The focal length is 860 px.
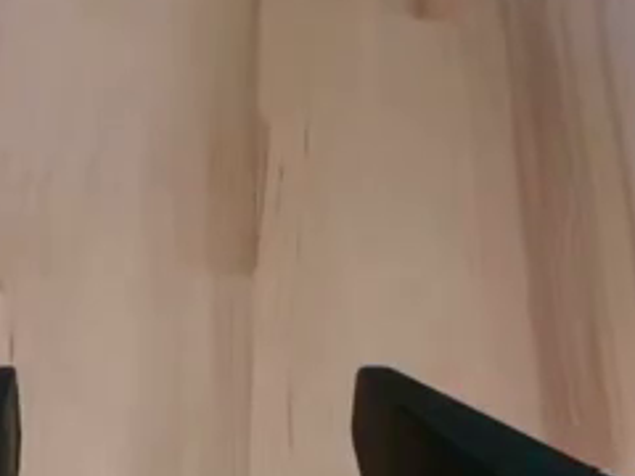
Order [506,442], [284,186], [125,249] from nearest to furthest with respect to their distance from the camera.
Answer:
[506,442], [125,249], [284,186]

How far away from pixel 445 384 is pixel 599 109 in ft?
0.526

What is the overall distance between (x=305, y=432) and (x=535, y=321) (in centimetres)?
10.8

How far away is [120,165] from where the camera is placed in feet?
1.083

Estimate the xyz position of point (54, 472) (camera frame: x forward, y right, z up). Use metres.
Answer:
(0.273, -0.087, -0.078)

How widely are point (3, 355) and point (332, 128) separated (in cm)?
16.7

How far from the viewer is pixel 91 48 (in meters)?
0.349

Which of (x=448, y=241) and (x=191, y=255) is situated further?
(x=448, y=241)

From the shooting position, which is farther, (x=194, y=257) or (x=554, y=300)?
(x=554, y=300)

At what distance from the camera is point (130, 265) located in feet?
1.029

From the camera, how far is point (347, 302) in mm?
338

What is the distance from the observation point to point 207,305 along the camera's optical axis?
0.317 m

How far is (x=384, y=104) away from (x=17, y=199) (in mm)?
164

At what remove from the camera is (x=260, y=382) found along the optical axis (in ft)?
1.024

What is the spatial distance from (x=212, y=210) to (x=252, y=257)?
2.4 cm

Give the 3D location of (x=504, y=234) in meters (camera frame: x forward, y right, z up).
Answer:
(0.376, 0.073, 0.001)

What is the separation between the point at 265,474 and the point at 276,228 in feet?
0.313

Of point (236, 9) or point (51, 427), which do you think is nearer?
point (51, 427)

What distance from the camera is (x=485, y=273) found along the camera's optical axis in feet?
1.196

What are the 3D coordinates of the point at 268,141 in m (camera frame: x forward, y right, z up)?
(0.358, -0.021, 0.040)

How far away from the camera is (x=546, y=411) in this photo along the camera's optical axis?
346 millimetres

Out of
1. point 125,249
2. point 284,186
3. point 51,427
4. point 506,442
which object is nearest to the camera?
point 506,442

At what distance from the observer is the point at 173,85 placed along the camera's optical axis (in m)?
0.354
